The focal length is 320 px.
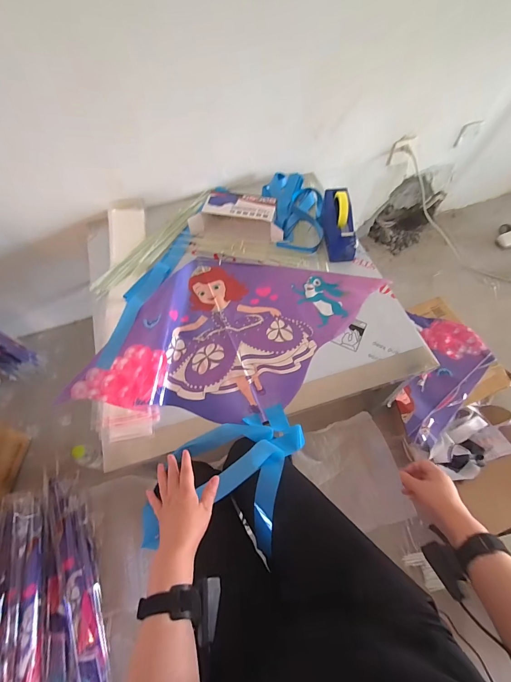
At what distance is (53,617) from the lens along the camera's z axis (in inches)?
33.42

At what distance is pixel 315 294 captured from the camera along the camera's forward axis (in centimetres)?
85.3

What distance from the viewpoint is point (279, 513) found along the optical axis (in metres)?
0.56

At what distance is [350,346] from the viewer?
77.4cm

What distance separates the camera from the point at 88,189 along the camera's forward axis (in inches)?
50.36

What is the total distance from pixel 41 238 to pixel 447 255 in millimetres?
1724

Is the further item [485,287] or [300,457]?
[485,287]

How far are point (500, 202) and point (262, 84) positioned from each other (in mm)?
1157

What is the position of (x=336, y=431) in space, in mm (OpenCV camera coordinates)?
(276, 308, 1088)

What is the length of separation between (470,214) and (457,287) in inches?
14.44

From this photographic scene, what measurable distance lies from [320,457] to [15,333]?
1254mm

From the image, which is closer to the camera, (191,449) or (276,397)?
(191,449)

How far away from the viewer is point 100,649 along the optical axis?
0.84 metres

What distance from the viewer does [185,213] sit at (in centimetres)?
99.9

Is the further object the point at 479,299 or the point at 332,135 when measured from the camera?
the point at 479,299

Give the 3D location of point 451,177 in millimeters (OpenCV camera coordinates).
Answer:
(854, -711, 1385)

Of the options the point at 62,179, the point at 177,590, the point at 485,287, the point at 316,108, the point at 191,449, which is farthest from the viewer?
the point at 485,287

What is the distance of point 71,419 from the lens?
114.5 cm

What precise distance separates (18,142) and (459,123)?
5.195ft

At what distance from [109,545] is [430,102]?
68.61 inches

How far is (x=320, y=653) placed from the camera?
485 millimetres

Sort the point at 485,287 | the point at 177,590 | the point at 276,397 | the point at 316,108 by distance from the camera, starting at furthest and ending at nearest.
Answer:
the point at 485,287, the point at 316,108, the point at 276,397, the point at 177,590

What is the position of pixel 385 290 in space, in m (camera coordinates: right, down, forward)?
(0.344, -0.133, 0.844)
